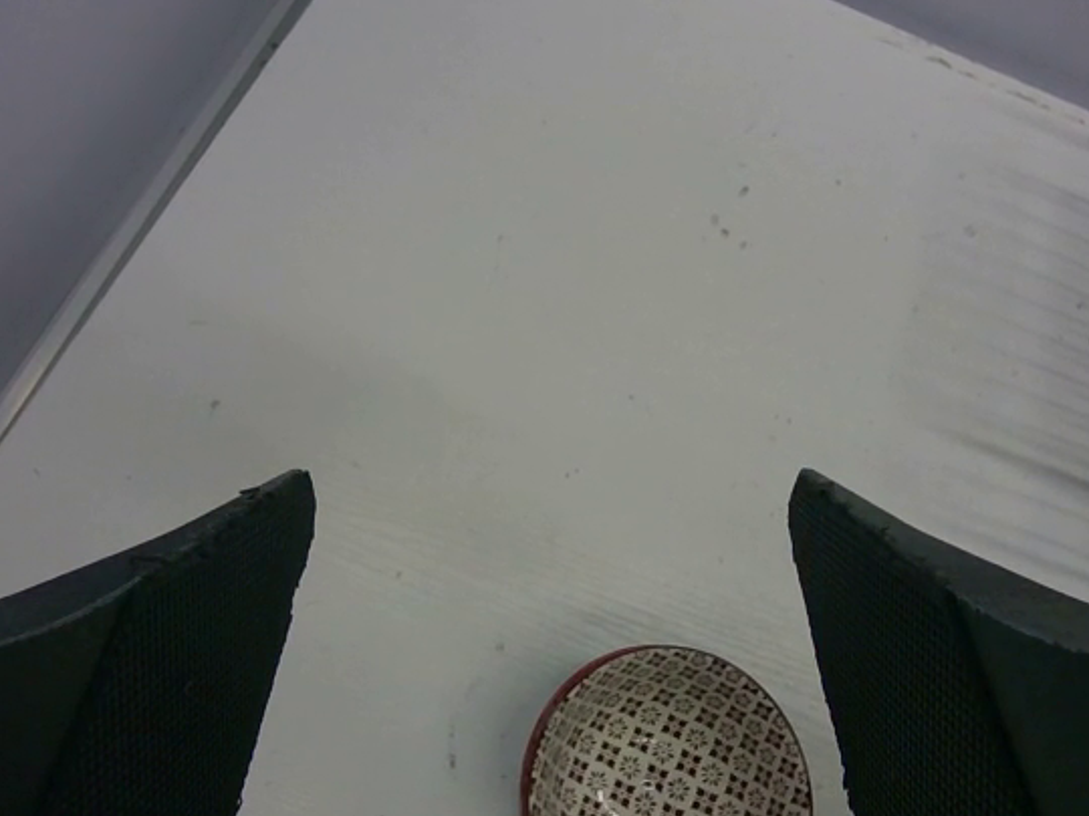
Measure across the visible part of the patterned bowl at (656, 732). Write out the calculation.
True size ≈ 11.5 cm
Edge pixels: (525, 762), (803, 762)
Size in pixels = 803 - 525 = 278 px
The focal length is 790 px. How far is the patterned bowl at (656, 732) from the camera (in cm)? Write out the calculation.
Depth = focal length · true size / size in pixels = 790 · 11.5 / 278 = 32.7 cm
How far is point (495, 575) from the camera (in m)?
0.401
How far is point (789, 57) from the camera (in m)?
0.566
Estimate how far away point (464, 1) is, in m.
0.533
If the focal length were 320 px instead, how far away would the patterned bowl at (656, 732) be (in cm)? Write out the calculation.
Depth = focal length · true size / size in pixels = 320 · 11.5 / 278 = 13.2 cm
